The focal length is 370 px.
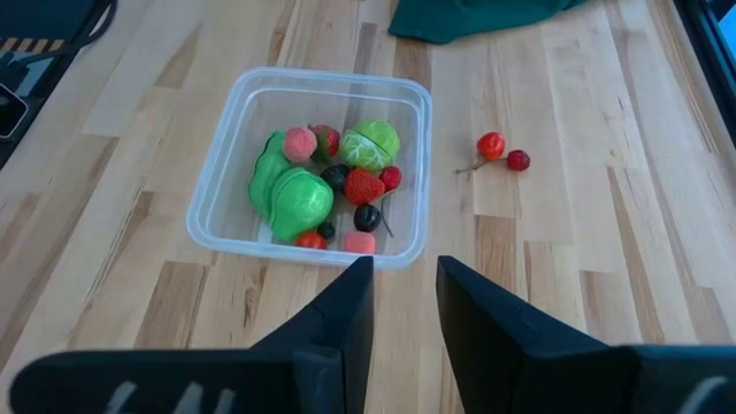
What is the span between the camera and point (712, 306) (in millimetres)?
315

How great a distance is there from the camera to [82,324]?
29.7 cm

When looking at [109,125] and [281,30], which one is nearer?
[109,125]

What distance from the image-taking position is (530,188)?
0.36 m

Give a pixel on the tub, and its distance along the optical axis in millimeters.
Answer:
[230,150], 351 millimeters

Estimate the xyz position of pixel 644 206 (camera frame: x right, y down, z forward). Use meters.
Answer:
(0.264, -0.003, 0.357)

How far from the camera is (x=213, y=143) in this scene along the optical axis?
32.9 cm

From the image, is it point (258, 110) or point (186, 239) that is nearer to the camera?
point (186, 239)

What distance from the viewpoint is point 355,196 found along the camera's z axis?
0.33 meters

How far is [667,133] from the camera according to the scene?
0.40 meters

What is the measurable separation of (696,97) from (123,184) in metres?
0.63

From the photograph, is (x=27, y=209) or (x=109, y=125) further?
(x=109, y=125)

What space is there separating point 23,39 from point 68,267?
1.040 feet

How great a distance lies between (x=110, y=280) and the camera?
314 mm

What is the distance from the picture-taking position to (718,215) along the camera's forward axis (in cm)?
35.5

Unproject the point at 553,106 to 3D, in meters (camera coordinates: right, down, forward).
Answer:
(0.203, -0.115, 0.413)

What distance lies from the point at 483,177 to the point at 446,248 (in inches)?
3.40

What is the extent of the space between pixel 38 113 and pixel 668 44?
29.25 inches
